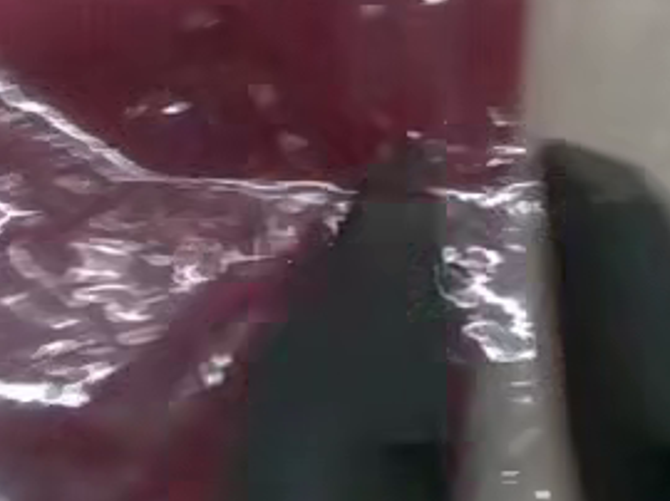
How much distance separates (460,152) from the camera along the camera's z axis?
10.0 centimetres

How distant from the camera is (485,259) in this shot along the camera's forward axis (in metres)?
0.096

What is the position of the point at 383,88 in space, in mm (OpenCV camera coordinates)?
(5, -17, 101)

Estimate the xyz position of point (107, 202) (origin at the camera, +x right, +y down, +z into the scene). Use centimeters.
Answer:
(-2.3, -0.5, 10.2)

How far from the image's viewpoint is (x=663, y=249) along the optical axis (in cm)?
7.8

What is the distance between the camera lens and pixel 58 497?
99 mm

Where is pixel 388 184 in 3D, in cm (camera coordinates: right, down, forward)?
(0.5, -0.6, 9.5)

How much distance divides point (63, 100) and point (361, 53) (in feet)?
0.103

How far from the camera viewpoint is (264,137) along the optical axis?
102mm

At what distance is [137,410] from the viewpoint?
9.8 cm

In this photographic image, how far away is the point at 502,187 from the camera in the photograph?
0.098 metres

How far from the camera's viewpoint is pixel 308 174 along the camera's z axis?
3.99 inches

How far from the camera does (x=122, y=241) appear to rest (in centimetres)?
10.1
